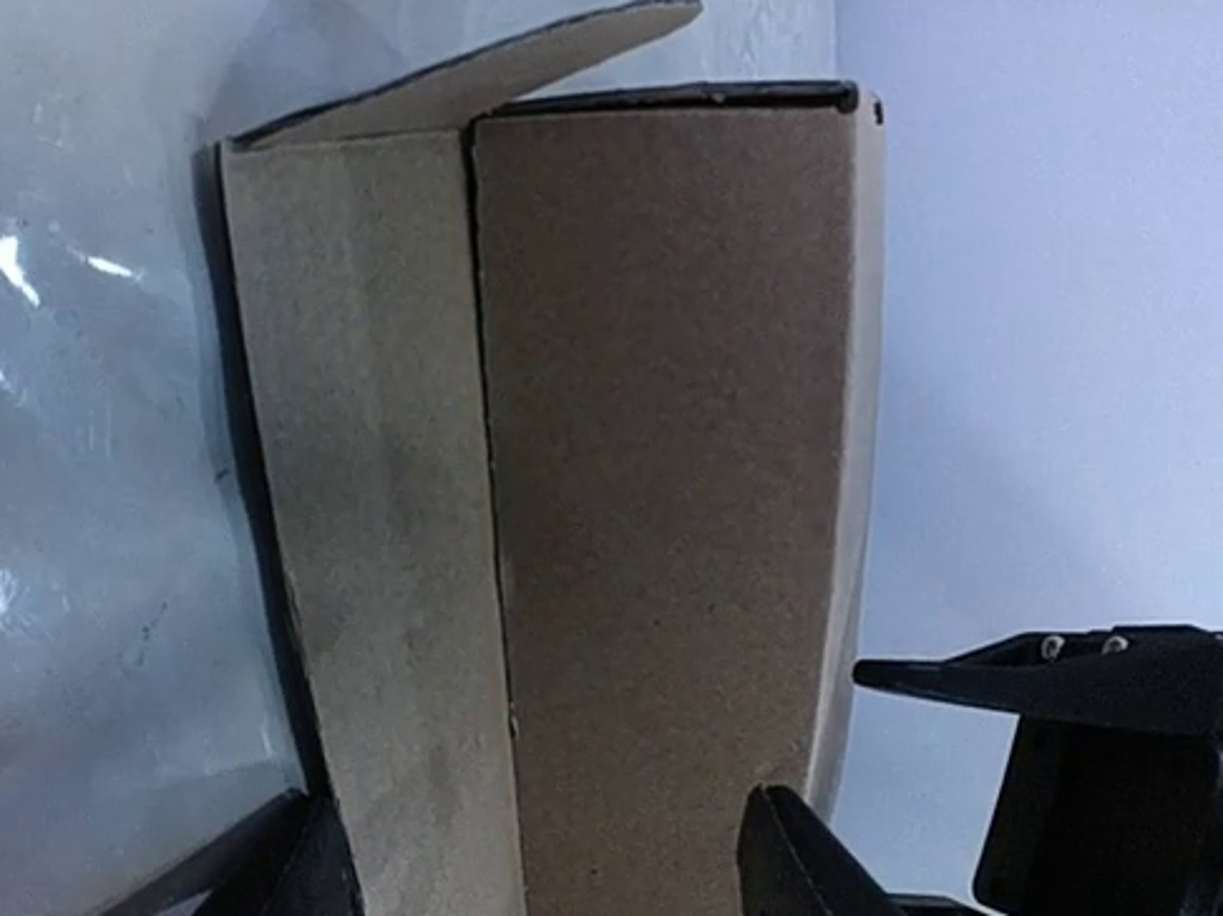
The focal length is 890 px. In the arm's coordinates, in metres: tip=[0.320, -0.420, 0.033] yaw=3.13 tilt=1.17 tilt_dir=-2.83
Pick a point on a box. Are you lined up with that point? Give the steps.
Box: pixel (562, 338)
Spot straight below the gripper: (372, 787)
Offset right in the image ~ 0.030 m
Offset up in the image ~ 0.053 m
Image right, in the arm's axes = (cos(yaw), sin(yaw)) = (cos(3.13), sin(3.13)) = (-1.000, 0.012)
Image up, in the arm's axes = (-sin(yaw), cos(yaw)) = (-0.012, -1.000)
Move = offset right * image right + offset up * image up = 0.030 * (-1.000, 0.012) + 0.053 * (-0.012, -1.000) = (-0.031, -0.053) m
New position = tip + move = (0.320, -0.420) + (-0.031, -0.053) = (0.289, -0.473) m
Distance to move = sqrt((-0.031)**2 + (-0.053)**2) = 0.061 m
Lined up (within 0.02 m)? 0.061 >= 0.02, so no
